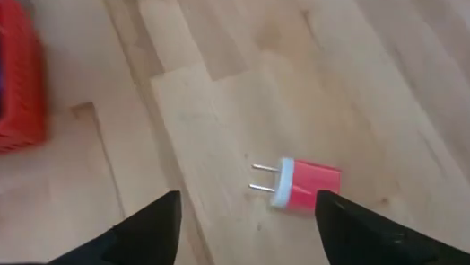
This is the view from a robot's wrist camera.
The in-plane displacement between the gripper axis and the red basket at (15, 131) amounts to 0.127 meters to the left and 0.010 meters up.
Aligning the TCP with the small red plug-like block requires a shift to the right.
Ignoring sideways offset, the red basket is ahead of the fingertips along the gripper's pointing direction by 0.058 meters.
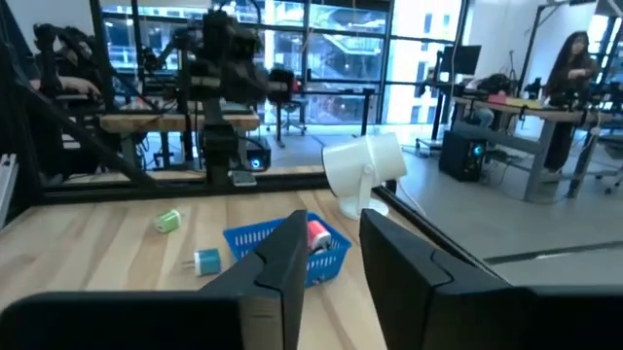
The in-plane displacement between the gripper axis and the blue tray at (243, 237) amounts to 0.108 meters to the left and 0.198 meters down.
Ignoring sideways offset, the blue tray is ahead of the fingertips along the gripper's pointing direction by 0.305 meters.
